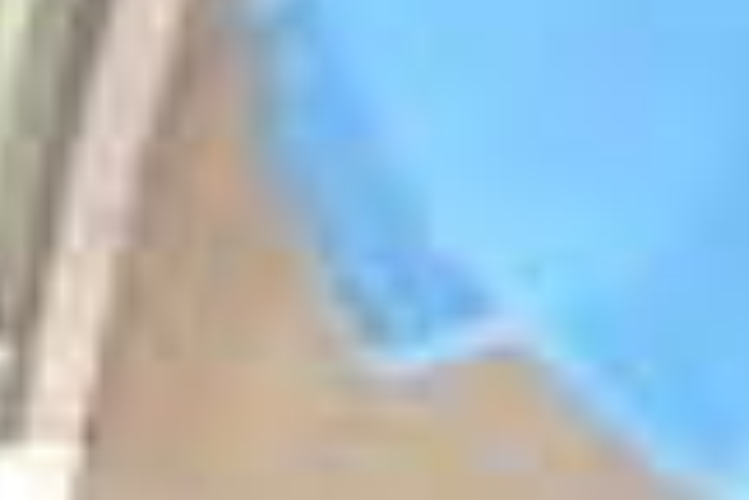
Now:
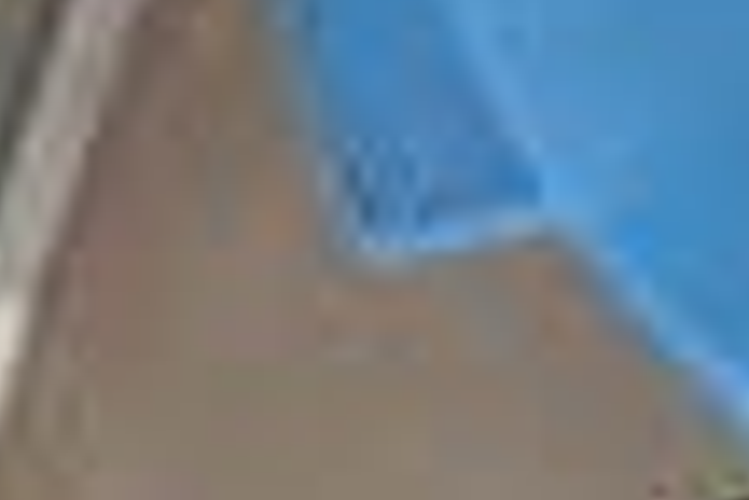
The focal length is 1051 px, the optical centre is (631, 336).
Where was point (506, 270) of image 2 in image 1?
[503, 376]
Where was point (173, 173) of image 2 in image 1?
[198, 307]
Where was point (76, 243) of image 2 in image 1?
[109, 390]
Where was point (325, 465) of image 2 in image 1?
out of view
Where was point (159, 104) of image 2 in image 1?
[176, 241]
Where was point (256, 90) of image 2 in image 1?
[266, 217]
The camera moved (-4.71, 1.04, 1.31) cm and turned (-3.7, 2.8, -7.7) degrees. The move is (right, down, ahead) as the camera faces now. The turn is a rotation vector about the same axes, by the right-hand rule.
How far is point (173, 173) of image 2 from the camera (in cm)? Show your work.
In image 1: (198, 307)
Lens distortion: too large to triangulate
Depth by eye ≈ 210.2 cm
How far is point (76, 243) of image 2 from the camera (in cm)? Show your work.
In image 1: (109, 390)
Lens distortion: too large to triangulate
Depth by eye ≈ 242.8 cm
